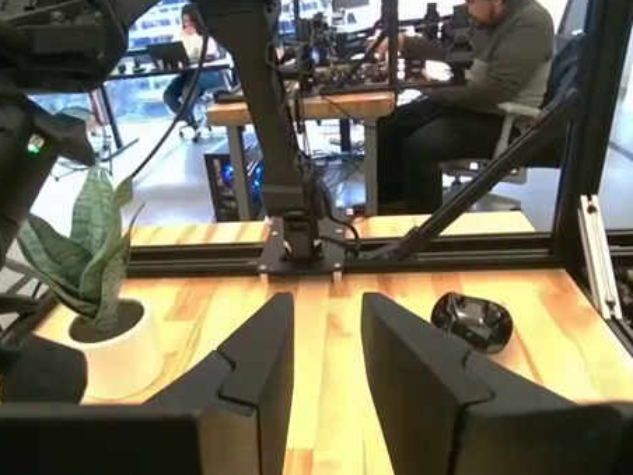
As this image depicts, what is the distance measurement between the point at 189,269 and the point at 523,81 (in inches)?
53.30

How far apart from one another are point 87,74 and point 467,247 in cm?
56.5

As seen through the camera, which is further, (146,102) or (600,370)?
(146,102)

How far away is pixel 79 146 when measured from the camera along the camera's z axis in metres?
0.270

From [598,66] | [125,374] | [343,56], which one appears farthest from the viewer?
[343,56]

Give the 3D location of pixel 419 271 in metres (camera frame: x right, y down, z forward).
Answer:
(0.147, 0.049, 0.664)

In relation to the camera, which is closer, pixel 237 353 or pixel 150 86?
pixel 237 353

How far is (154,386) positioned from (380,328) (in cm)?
47.1

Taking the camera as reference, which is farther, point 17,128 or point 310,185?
point 310,185

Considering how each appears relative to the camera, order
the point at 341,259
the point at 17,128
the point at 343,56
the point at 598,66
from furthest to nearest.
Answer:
the point at 343,56, the point at 341,259, the point at 598,66, the point at 17,128

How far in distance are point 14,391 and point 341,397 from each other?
0.314m

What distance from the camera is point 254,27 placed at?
0.452m

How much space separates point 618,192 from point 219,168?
239.5 centimetres

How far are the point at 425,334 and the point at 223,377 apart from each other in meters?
0.038

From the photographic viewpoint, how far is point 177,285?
680 millimetres

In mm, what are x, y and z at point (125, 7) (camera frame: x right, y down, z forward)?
(-133, -160, 306)

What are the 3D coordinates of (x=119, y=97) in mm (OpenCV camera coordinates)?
(-2010, -1430, 4498)

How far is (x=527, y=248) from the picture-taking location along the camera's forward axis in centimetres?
67.0

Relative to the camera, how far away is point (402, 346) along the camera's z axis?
7.9 centimetres

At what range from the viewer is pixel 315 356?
0.520 m

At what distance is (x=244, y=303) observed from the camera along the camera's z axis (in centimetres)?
62.6

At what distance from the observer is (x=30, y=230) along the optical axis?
0.418 metres

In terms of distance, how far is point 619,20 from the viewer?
0.501 m
